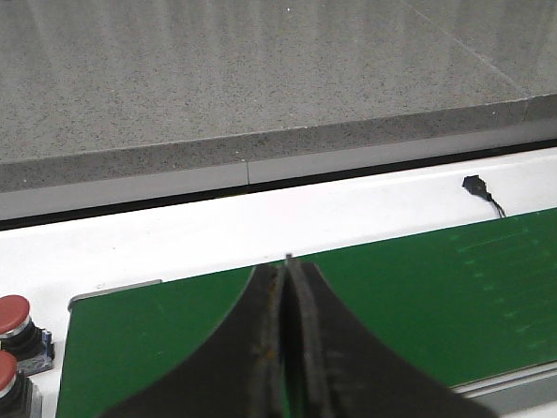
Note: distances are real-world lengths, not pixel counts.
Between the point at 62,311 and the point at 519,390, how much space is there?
1.403 ft

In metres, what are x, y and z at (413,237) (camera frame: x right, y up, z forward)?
(0.131, -0.028, 0.450)

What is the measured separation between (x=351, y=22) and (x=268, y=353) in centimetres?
84.1

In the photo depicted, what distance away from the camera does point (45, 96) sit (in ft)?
2.065

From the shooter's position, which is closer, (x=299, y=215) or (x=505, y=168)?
(x=299, y=215)

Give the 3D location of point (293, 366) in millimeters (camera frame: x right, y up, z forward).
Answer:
(3, -34, 100)

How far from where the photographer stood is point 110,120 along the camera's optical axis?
579 mm

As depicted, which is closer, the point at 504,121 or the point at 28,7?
the point at 504,121

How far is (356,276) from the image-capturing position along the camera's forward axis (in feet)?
1.372

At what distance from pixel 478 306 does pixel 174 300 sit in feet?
0.841

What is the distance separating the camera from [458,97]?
607 millimetres

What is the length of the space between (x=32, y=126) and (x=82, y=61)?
0.191 meters

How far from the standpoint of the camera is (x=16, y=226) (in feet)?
1.897

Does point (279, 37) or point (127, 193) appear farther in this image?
point (279, 37)

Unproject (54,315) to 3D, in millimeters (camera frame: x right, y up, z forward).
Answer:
(-228, -108, 482)

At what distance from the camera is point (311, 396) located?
0.068 meters

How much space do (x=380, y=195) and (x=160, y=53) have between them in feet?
1.359

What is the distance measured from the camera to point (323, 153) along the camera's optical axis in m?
0.603

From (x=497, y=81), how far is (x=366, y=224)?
0.922 feet

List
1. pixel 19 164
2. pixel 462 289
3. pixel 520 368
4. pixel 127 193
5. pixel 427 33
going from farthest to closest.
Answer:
pixel 427 33, pixel 127 193, pixel 19 164, pixel 462 289, pixel 520 368

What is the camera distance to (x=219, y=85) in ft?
2.123

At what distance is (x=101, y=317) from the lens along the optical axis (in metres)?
0.394

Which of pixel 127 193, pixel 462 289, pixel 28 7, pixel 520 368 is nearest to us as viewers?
pixel 520 368
